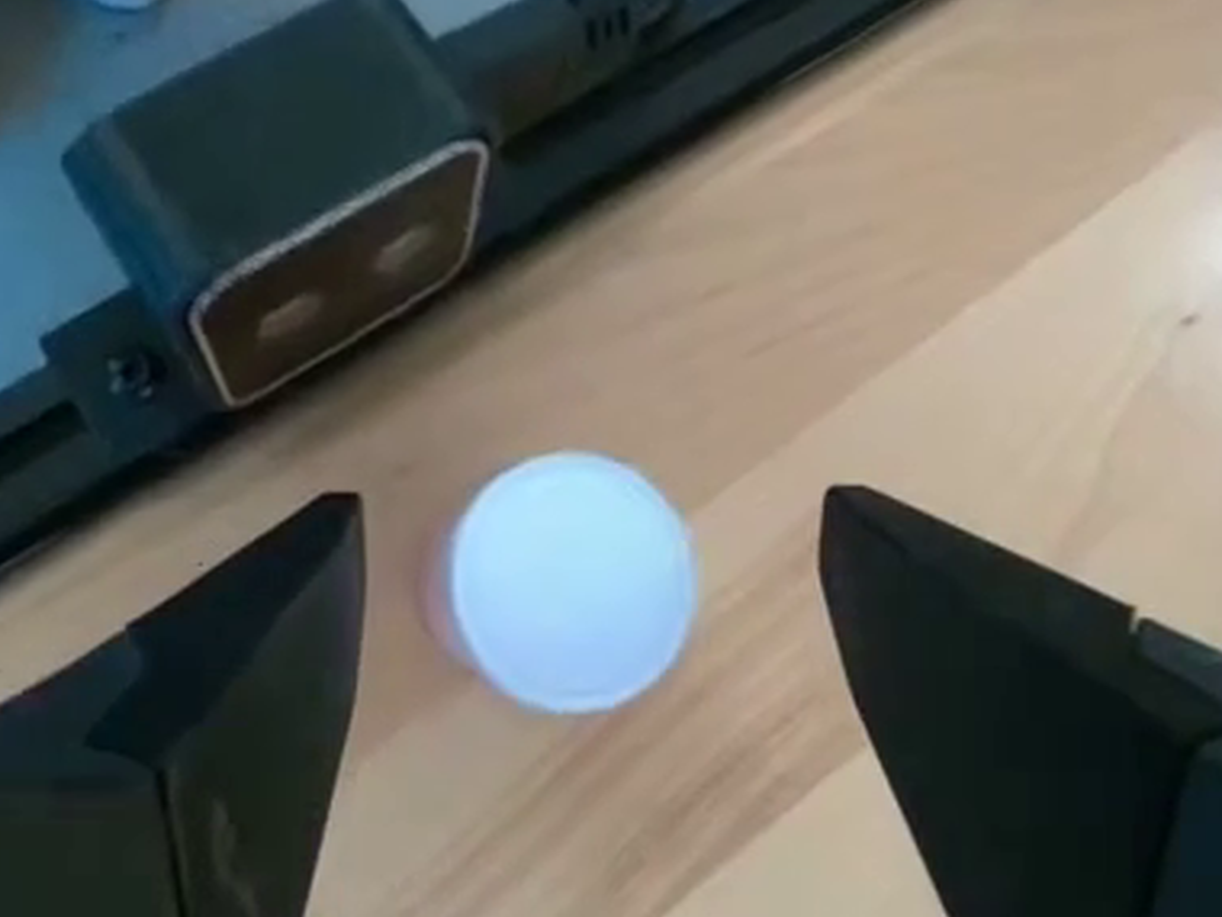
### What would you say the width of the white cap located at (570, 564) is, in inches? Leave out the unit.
1.1

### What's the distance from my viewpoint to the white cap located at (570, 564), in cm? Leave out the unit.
11.0

